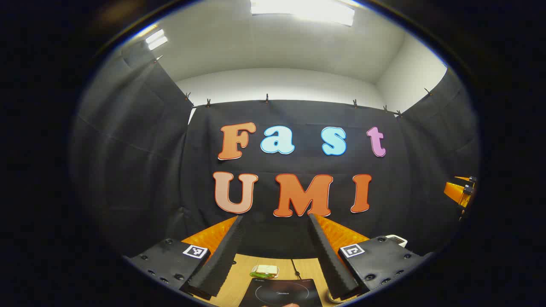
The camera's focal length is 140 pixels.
How far does the spot at pixel (278, 136) lie from the point of view of this shot? Give it in cm. Round it. Just the number.
Answer: 94
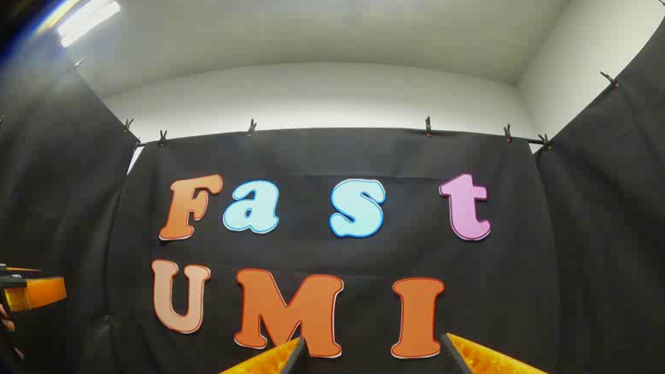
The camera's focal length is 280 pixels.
How far does the spot at pixel (424, 182) lie from the point of view of this shot? Give it in cm. Round it. Just the number.
Answer: 98
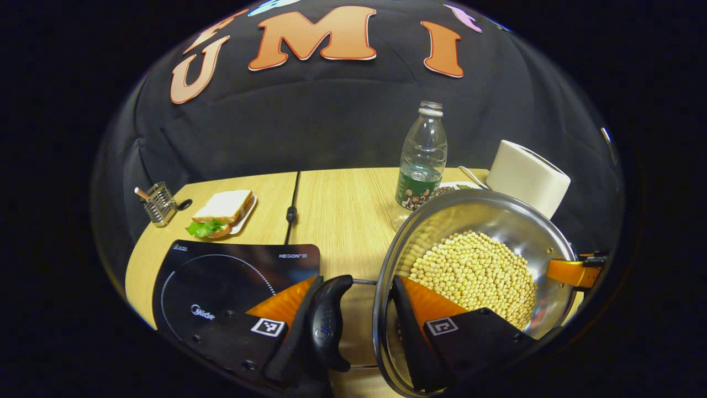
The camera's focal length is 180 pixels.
How far does the worktop at (336, 210) lie from the point of view of this shot? Give it in cm. Round it. Just the number.
Answer: 36
